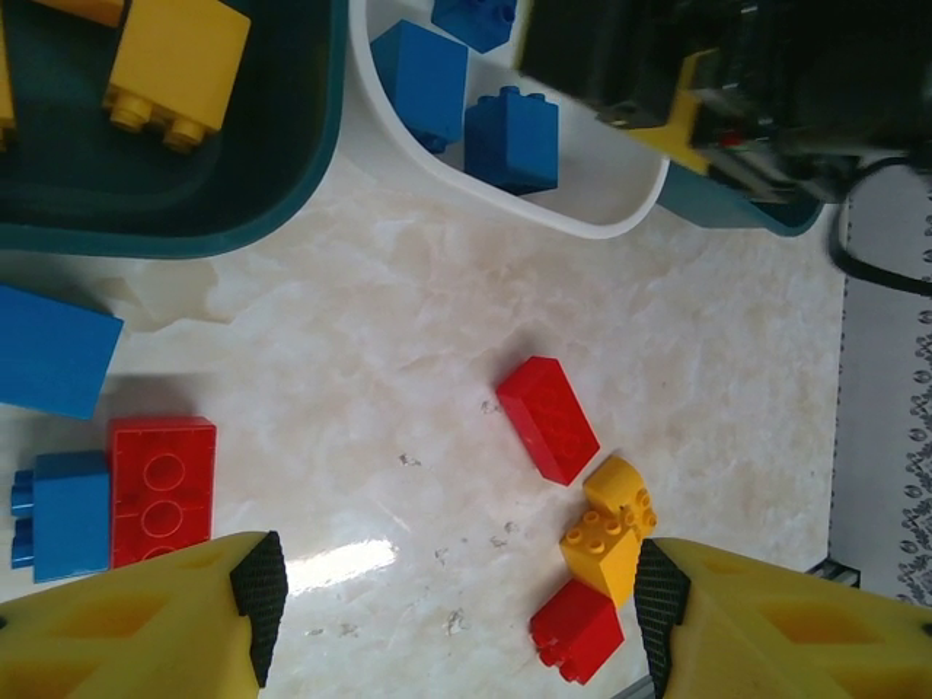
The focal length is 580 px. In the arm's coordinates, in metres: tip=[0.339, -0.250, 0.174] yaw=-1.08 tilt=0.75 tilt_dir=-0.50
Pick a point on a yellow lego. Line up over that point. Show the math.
Yellow lego: pixel (179, 54)
Going straight down, the gripper lands at: (222, 429)
Offset right in the image ≈ -0.015 m
Offset up in the image ≈ 0.119 m
Image right, in the arm's axes = (cos(yaw), sin(yaw)) = (cos(-1.08), sin(-1.08)) = (0.471, -0.882)
Image up, in the arm's axes = (-sin(yaw), cos(yaw)) = (0.882, 0.471)
Move = offset right × image right + offset up × image up = -0.015 × (0.471, -0.882) + 0.119 × (0.882, 0.471) = (0.098, 0.069) m
New position = tip + move = (0.339, -0.250) + (0.098, 0.069) = (0.437, -0.181) m
Length of the move = √(0.098² + 0.069²) = 0.120 m
Lined up already (within 0.02 m)? 0.120 ≥ 0.02, so no
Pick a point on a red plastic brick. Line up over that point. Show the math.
Red plastic brick: pixel (539, 401)
Going straight down, the gripper lands at: (222, 429)
Offset right in the image ≈ 0.152 m
Offset up in the image ≈ -0.003 m
Image right, in the arm's axes = (cos(yaw), sin(yaw)) = (cos(-1.08), sin(-1.08)) = (0.471, -0.882)
Image up, in the arm's axes = (-sin(yaw), cos(yaw)) = (0.882, 0.471)
Move = offset right × image right + offset up × image up = 0.152 × (0.471, -0.882) + (-0.003) × (0.882, 0.471) = (0.069, -0.135) m
New position = tip + move = (0.339, -0.250) + (0.069, -0.135) = (0.408, -0.385) m
Length of the move = √(0.069² + (-0.135)²) = 0.152 m
Lined up already (within 0.02 m)? 0.152 ≥ 0.02, so no
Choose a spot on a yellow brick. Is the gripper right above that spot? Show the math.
Yellow brick: pixel (600, 546)
Going straight down, the gripper lands at: (222, 429)
Offset right in the image ≈ 0.198 m
Offset up in the image ≈ -0.089 m
Image right, in the arm's axes = (cos(yaw), sin(yaw)) = (cos(-1.08), sin(-1.08)) = (0.471, -0.882)
Image up, in the arm's axes = (-sin(yaw), cos(yaw)) = (0.882, 0.471)
Move = offset right × image right + offset up × image up = 0.198 × (0.471, -0.882) + (-0.089) × (0.882, 0.471) = (0.015, -0.217) m
New position = tip + move = (0.339, -0.250) + (0.015, -0.217) = (0.354, -0.467) m
Length of the move = √(0.015² + (-0.217)²) = 0.218 m
Lined up (within 0.02 m)? 0.218 ≥ 0.02, so no
